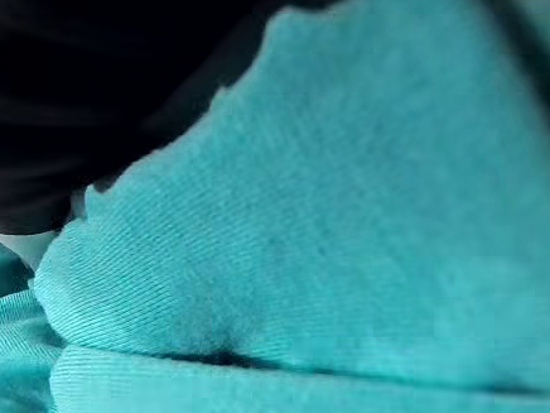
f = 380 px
Input: From the camera, how far is the teal cloth located at column 327, row 311?
A) 0.105 m B) 0.053 m C) 0.027 m
Output: B
Input: Find the distance between the point at column 389, row 195 and the camera.
A) 0.152 m B) 0.087 m C) 0.049 m D) 0.028 m
Output: C
Input: Give me the depth of the point at column 10, row 388.
A) 0.037 m B) 0.074 m C) 0.019 m D) 0.147 m
Output: B
Input: what depth is the point at column 466, row 248 at
A) 0.137 m B) 0.082 m C) 0.049 m
Output: C
Input: How much distance separates the camera from the point at column 510, row 293?
A) 0.048 m B) 0.023 m C) 0.033 m
Output: A
Input: I'm checking: the point at column 14, row 311 further than 0.03 m from the camera?
A) No B) Yes
Output: B
Input: Quick check: how far is the point at column 466, row 248 from the teal cloth located at column 327, row 311?
A) 0.090 m B) 0.196 m C) 0.042 m D) 0.019 m
Output: D
Input: Depth estimate for the point at column 38, row 118, please.
A) 0.033 m B) 0.053 m C) 0.085 m
Output: B
